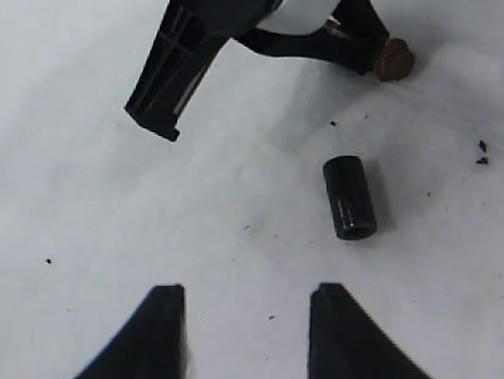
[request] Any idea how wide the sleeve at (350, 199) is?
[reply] ~2 centimeters
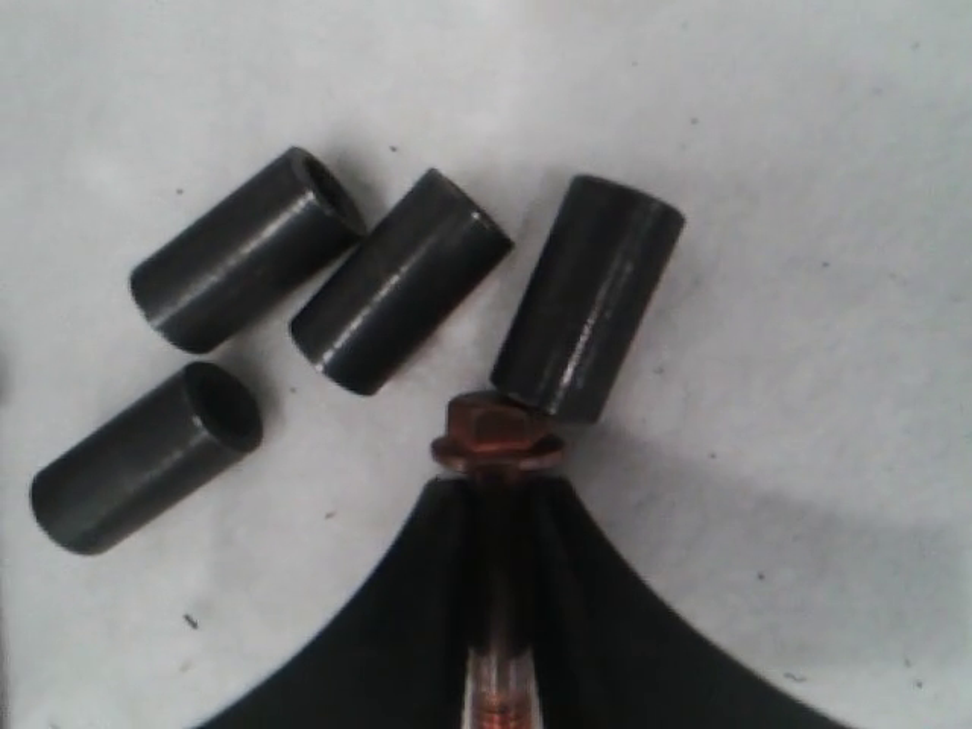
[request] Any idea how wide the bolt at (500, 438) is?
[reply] ~1 centimeter
